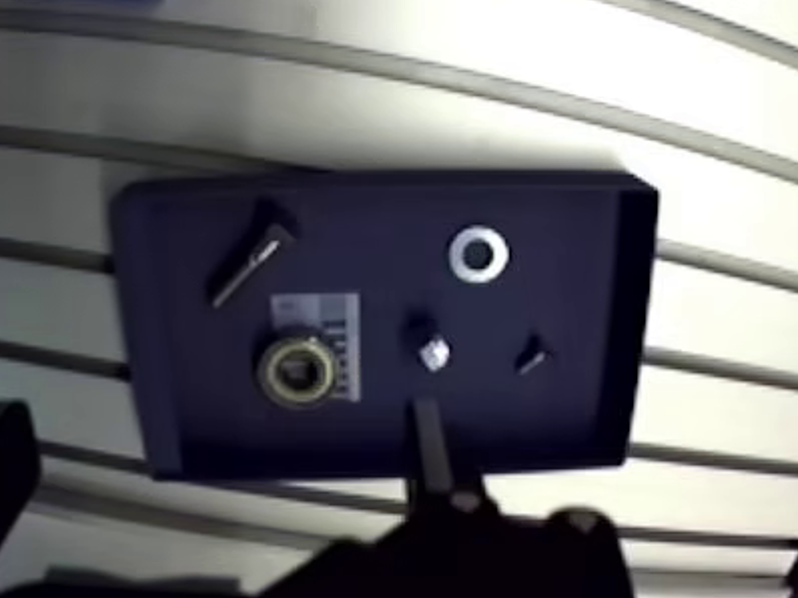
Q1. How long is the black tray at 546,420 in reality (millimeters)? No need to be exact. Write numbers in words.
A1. Two hundred eleven millimetres

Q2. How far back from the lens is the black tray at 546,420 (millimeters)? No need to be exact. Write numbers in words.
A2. Three hundred forty millimetres

